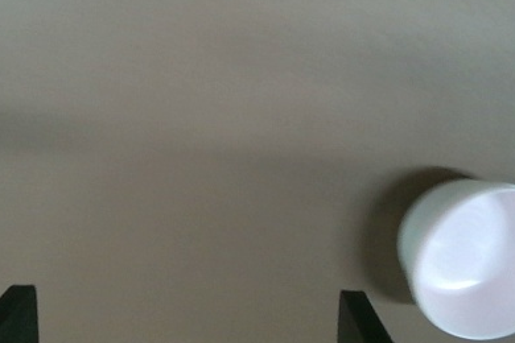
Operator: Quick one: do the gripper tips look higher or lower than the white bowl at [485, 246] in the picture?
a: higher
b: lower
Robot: b
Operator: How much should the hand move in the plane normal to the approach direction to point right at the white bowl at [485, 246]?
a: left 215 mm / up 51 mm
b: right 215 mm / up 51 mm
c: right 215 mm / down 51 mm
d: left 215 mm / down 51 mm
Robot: c
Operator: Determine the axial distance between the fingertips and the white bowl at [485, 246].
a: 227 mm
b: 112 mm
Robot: a
